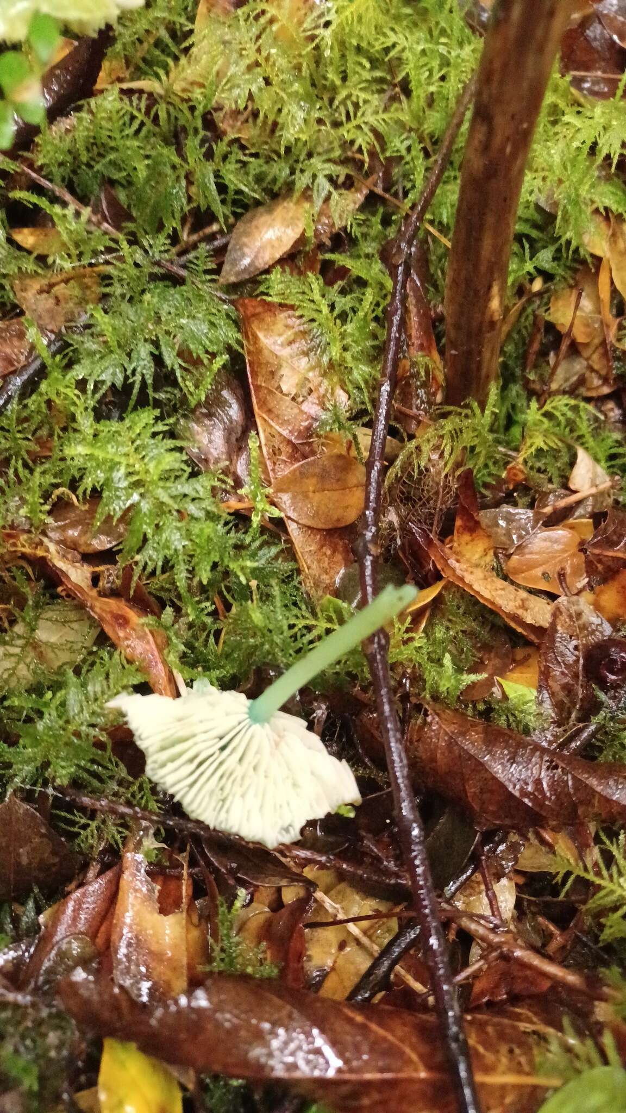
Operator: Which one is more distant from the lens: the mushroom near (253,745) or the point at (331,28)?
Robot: the point at (331,28)
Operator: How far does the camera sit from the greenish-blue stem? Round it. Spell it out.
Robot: twelve centimetres
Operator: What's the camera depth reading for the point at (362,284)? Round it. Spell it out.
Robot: twenty centimetres
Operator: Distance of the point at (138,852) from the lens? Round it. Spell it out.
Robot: fifteen centimetres
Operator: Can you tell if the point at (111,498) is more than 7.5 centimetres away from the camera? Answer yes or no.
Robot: yes
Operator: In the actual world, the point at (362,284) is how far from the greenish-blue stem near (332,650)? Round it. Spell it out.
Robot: eleven centimetres
